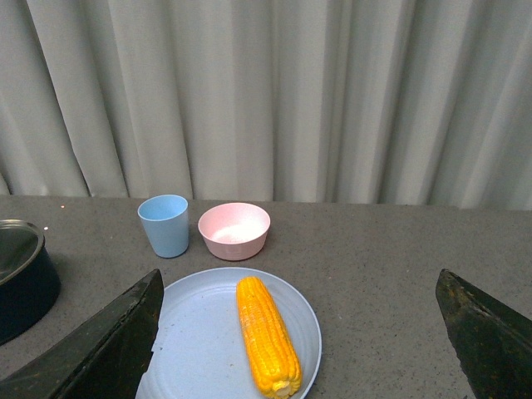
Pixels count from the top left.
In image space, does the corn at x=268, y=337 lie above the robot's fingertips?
No.
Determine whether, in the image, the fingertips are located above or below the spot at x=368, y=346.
Above.
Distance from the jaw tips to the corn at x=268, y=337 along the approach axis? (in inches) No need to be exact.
6 in.
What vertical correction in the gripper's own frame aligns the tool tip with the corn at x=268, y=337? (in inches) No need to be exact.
9 in down.
